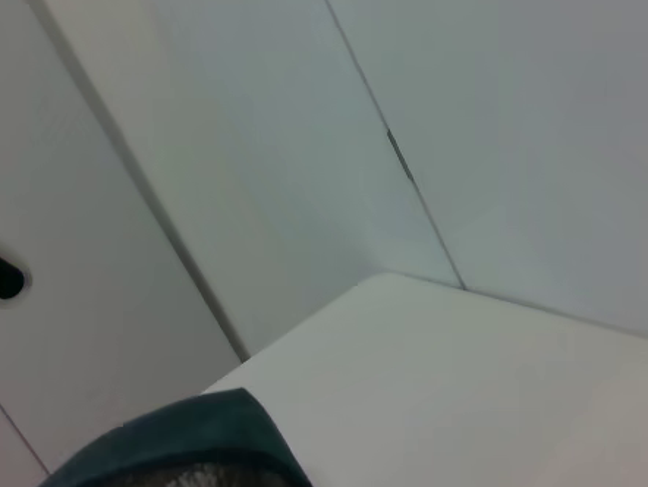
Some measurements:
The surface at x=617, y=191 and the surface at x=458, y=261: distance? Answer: 20.3 cm
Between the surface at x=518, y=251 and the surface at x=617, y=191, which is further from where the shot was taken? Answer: The surface at x=518, y=251
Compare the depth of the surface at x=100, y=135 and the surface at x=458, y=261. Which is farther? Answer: The surface at x=100, y=135
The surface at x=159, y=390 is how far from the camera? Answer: 145.8 cm
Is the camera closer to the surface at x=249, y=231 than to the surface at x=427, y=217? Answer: No
